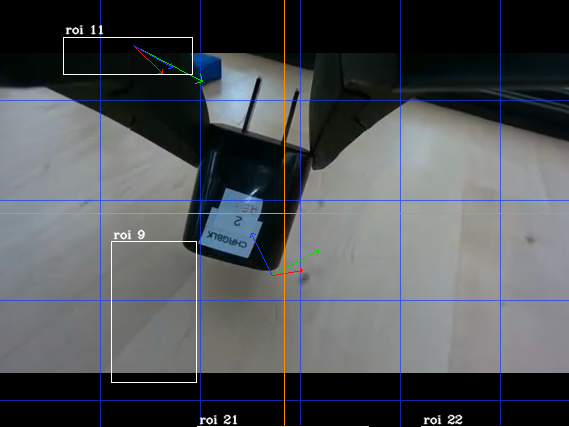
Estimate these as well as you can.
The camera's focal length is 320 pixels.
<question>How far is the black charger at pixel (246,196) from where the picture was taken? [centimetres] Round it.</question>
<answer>9</answer>
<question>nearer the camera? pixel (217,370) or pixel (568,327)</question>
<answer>pixel (217,370)</answer>
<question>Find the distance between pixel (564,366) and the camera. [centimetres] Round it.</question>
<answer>11</answer>
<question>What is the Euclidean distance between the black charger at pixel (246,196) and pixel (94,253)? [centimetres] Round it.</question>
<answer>8</answer>
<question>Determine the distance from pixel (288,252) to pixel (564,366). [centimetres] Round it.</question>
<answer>11</answer>
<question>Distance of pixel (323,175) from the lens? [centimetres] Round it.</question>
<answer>19</answer>
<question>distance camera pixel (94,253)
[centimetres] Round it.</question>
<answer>13</answer>
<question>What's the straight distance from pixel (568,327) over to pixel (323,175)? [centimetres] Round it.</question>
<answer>13</answer>
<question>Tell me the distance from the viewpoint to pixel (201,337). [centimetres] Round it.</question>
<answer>11</answer>
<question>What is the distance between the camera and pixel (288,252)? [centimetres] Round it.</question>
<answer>14</answer>
